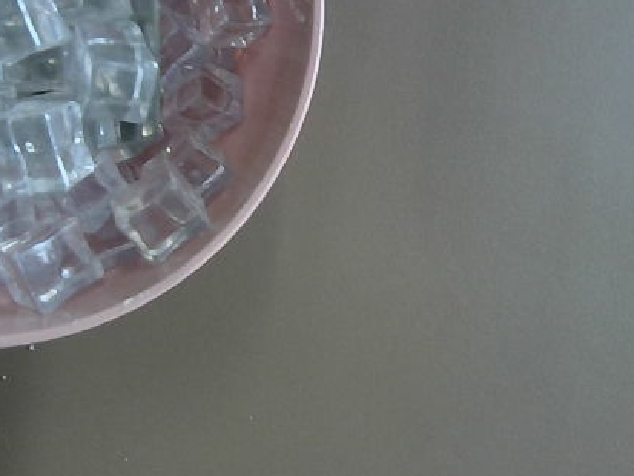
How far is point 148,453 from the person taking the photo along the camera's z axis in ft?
1.012

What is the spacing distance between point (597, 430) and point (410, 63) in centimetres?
19.7

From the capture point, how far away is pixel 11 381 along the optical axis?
0.297m

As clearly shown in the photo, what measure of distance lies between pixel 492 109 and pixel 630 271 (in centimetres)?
10.4

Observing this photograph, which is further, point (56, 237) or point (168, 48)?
point (168, 48)

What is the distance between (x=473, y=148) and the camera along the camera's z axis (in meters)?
0.328

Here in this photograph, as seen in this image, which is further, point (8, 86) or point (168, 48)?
point (168, 48)

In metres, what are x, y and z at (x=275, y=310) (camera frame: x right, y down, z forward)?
(-0.018, 0.032, 0.316)

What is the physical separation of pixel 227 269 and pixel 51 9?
13.9cm

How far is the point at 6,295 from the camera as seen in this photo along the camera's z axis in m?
0.235

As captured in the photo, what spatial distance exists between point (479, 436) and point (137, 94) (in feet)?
0.738

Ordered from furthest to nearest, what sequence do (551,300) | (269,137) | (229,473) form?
(551,300) → (229,473) → (269,137)

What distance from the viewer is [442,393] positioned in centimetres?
33.1

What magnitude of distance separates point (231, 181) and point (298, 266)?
0.276ft

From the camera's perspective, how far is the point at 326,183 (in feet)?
1.040

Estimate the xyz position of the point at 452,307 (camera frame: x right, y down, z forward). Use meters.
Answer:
(0.062, 0.032, 0.330)

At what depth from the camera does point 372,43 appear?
31.7cm

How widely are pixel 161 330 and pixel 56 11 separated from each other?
14.8 cm

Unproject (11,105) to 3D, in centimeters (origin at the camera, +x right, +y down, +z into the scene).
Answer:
(-9.1, -4.0, 21.0)

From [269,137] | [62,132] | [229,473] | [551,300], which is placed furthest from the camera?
[551,300]

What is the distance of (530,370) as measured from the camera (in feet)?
1.110

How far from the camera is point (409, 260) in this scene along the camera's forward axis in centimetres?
32.5
